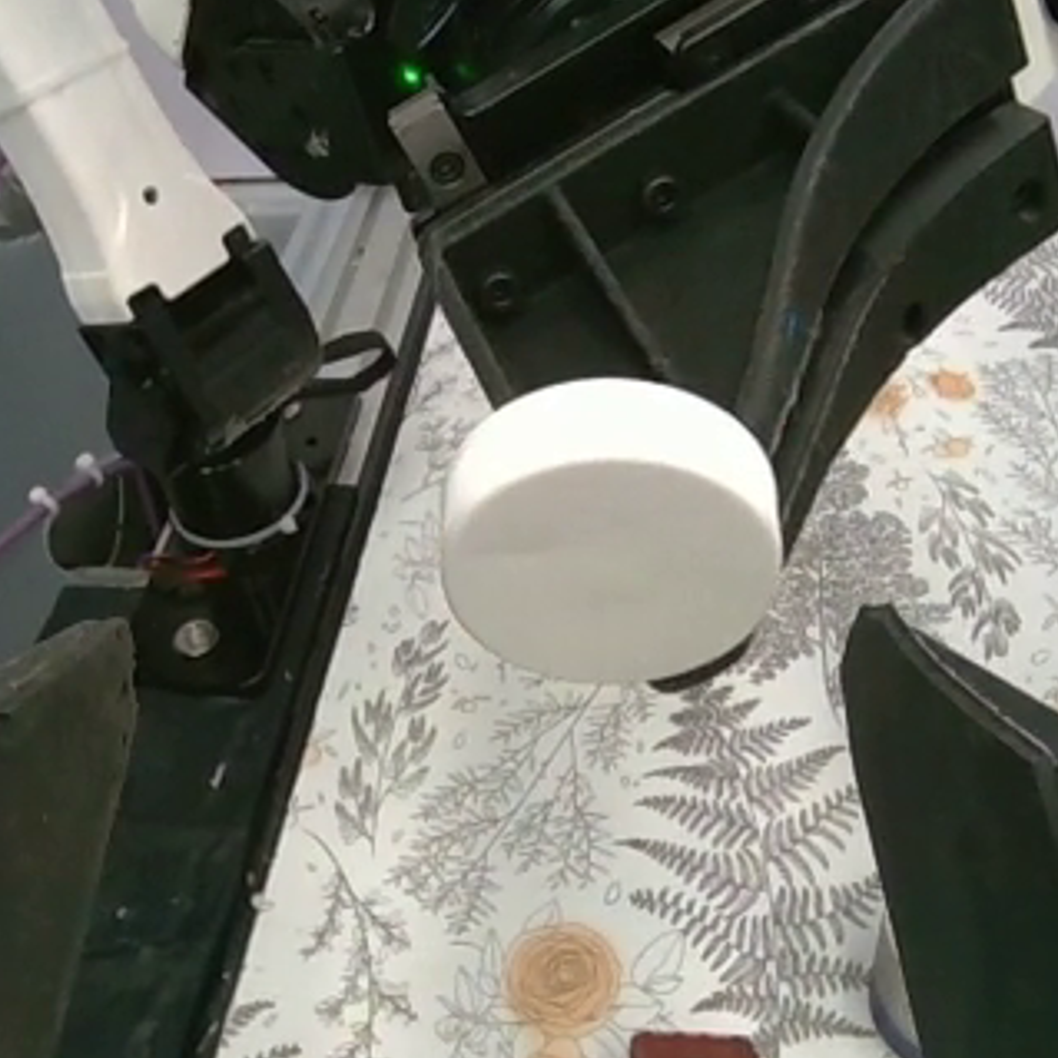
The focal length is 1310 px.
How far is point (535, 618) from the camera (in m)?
0.150
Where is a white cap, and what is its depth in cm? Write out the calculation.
Position in the image: (615, 505)
Opposite edges: (442, 530), (777, 530)
Size in pixels = 777 - 442 = 335 px
True size ≈ 3.6 cm
Distance from the camera = focal length · true size / size in pixels = 1310 · 3.6 / 335 = 14.1 cm
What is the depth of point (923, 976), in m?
0.121
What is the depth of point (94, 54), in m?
0.470
